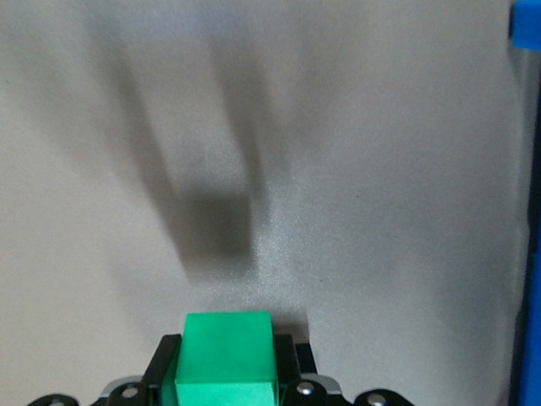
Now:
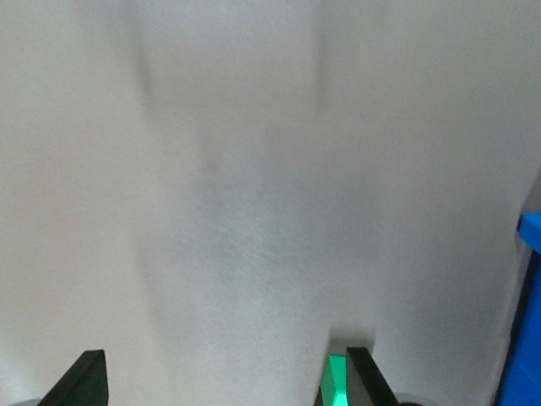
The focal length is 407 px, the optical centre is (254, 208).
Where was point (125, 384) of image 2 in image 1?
out of view
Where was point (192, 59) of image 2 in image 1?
out of view
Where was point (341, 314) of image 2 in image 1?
[260, 234]
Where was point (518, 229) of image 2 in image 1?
[511, 33]
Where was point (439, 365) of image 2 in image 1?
[431, 288]
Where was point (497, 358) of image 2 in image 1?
[514, 262]
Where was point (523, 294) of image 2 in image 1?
[538, 152]
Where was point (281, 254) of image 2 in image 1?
[133, 151]
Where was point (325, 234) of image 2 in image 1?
[191, 103]
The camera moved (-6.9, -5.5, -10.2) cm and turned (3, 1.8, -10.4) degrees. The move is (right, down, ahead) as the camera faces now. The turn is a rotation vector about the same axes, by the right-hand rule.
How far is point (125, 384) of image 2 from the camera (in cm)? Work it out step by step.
Same point in image 1: out of view, so can't triangulate
Estimated depth ≈ 31.7 cm
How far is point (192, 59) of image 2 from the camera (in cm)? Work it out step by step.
Same point in image 1: out of view, so can't triangulate
Estimated depth ≈ 21.7 cm
